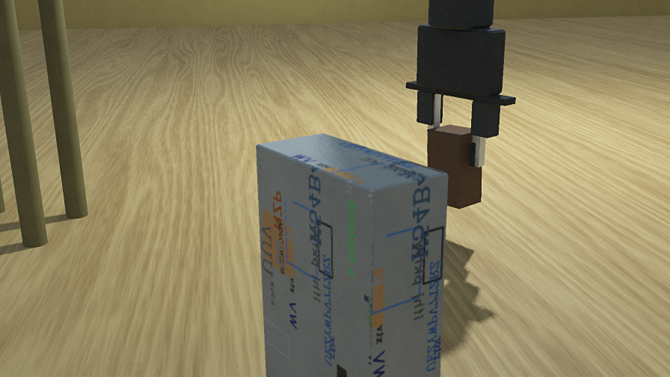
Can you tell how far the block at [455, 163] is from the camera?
about 65.3 cm
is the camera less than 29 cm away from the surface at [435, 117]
no
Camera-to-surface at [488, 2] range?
about 61.2 cm
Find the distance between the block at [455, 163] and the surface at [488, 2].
about 14.5 cm
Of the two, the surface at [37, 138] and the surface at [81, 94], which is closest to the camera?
the surface at [37, 138]
